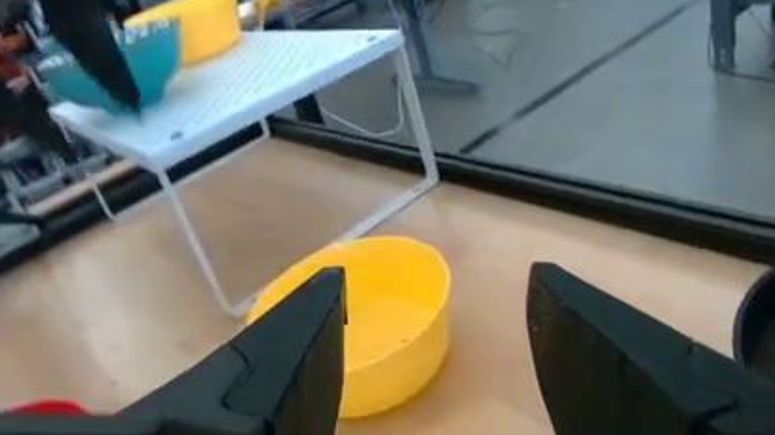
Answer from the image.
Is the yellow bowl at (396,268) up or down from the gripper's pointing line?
down
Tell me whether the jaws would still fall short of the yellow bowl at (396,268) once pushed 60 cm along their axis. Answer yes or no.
no
